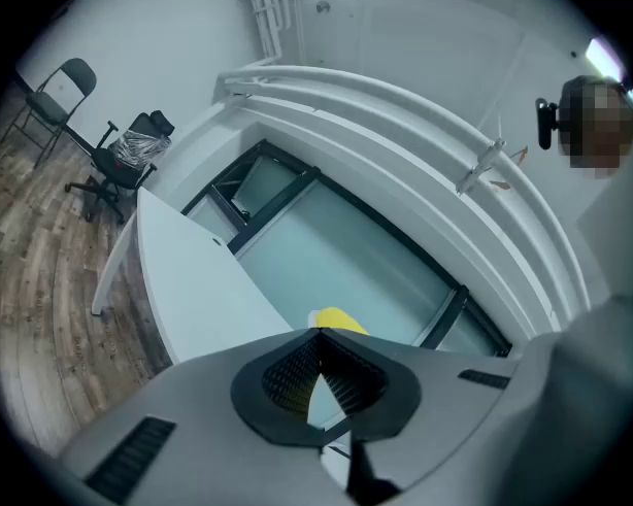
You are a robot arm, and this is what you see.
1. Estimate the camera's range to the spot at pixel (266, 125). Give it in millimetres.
approx. 1279 millimetres
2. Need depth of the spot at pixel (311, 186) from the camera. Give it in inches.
approx. 53.6 inches
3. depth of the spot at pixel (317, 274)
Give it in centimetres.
approx. 116.1 centimetres
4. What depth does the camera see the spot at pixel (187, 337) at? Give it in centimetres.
approx. 23.4 centimetres
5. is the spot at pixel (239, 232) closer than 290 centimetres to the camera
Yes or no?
yes
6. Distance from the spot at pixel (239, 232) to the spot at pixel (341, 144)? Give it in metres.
approx. 1.079 metres
